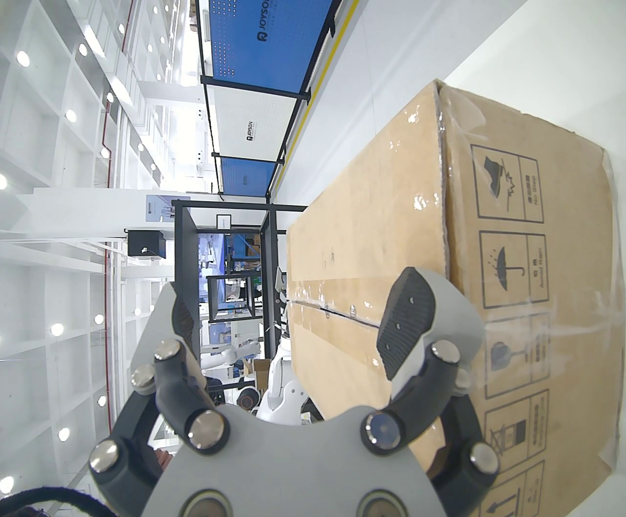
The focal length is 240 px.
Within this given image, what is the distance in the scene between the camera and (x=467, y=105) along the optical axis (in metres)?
0.10

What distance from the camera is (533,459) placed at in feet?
0.33

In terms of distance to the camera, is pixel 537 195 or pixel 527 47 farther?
pixel 527 47

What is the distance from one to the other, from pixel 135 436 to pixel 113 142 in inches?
230.24

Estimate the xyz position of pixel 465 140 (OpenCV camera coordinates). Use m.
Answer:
(0.071, -0.051, 0.099)

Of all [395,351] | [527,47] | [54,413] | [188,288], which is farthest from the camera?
[54,413]

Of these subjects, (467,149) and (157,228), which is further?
(157,228)

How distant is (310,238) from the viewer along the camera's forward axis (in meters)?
0.27

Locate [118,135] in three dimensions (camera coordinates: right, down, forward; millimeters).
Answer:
(-3479, -2256, 4202)

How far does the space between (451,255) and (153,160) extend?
6.28 meters

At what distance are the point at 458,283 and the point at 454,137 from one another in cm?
6.3

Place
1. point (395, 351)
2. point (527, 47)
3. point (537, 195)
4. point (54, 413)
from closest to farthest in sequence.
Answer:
point (395, 351) → point (537, 195) → point (527, 47) → point (54, 413)

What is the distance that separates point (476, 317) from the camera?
0.255ft

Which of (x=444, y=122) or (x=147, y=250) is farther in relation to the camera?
(x=147, y=250)

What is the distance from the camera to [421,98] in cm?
10.6

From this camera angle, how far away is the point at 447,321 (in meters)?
0.08

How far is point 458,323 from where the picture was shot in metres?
0.08

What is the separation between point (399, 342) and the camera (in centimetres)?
8.6

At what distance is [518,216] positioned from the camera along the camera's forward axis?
0.344 ft

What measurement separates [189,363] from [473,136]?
145 millimetres

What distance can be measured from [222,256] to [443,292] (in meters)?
3.15

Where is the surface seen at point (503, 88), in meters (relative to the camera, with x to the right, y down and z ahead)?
(0.192, -0.162, 0.207)

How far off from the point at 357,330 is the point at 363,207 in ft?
0.28
